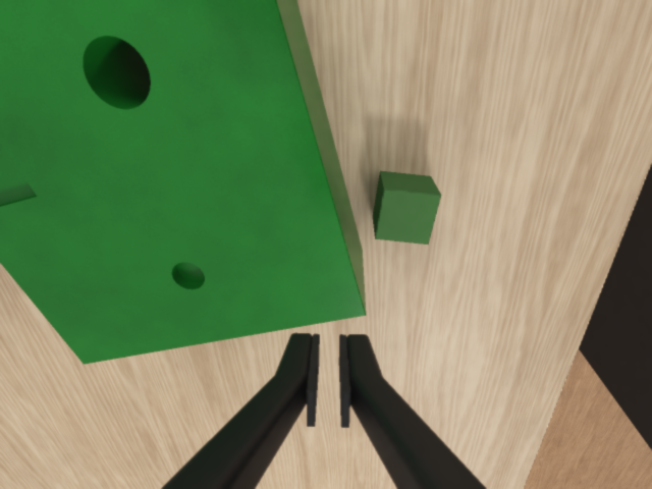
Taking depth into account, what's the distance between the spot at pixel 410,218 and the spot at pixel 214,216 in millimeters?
111 mm

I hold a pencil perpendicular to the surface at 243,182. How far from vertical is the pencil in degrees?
0 deg

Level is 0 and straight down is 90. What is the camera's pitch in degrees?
60 deg

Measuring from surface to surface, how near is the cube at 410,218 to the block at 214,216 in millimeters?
12 mm

